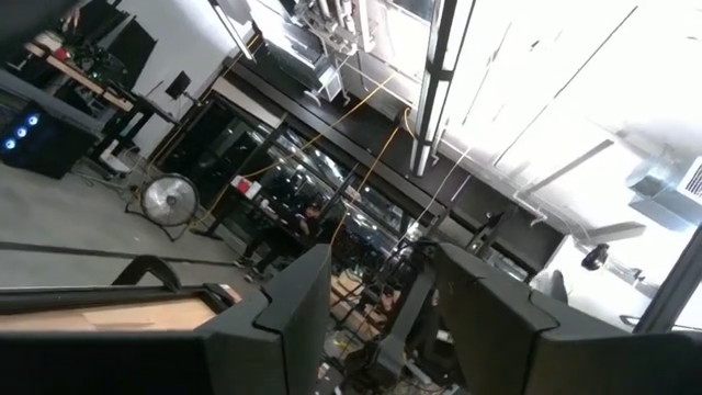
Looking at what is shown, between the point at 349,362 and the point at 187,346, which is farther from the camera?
the point at 349,362

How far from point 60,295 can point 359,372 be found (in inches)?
23.37

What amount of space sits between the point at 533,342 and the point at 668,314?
0.819 metres

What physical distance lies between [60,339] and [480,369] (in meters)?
0.075

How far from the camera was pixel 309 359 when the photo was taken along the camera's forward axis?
0.078m

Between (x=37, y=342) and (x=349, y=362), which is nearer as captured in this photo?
(x=37, y=342)

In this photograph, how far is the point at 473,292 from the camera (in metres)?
0.079

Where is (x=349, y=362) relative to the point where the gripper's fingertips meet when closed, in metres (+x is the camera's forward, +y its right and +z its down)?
(0.744, -0.020, 0.370)

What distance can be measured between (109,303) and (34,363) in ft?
2.213

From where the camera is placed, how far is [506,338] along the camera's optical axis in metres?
0.066

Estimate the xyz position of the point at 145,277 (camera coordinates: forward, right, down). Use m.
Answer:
(0.738, -0.435, 0.159)

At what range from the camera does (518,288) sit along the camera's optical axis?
0.074 m

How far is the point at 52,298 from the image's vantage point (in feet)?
1.561

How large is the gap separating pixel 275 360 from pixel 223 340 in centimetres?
1.9

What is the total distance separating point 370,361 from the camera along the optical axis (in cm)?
80.1

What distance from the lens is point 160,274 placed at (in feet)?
2.397

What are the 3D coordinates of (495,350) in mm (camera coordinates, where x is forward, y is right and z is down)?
(71, 28, 30)

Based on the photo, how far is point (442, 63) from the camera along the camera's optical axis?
2.238 m

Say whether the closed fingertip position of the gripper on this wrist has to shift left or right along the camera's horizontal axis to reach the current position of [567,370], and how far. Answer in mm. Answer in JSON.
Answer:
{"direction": "right", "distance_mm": 20}

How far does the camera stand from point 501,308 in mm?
68

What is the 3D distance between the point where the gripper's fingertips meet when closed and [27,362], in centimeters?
8.6

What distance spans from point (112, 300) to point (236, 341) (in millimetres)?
681

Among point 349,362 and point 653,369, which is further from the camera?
point 349,362

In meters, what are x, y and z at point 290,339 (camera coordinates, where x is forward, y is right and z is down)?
(0.063, -0.011, 0.025)

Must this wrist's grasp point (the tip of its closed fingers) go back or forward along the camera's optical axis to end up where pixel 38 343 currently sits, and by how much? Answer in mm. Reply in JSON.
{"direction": "back", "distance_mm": 74}
